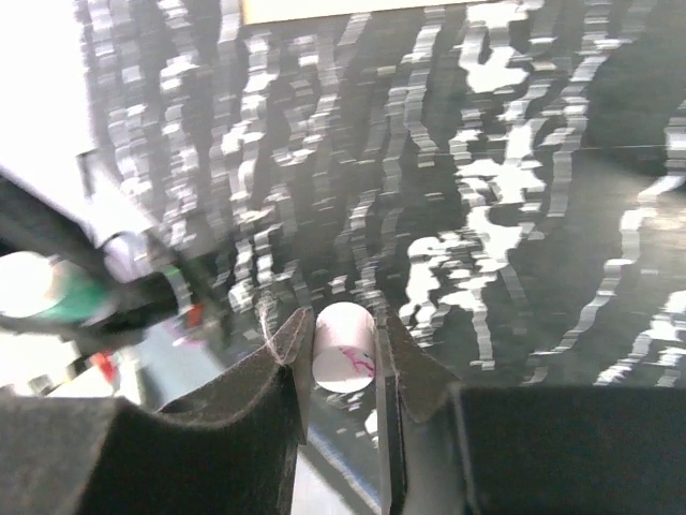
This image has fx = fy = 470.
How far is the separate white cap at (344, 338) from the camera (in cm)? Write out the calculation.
Physical size ≈ 2.6 cm
Edge pixels: (344, 303), (344, 393)
Apparent size = 393 − 303 = 90 px
Distance from the camera = focal length × physical size / apparent size = 470 × 2.6 / 90 = 13.6 cm
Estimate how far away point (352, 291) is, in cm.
35.7
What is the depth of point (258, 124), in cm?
36.6
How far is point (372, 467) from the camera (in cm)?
42.9
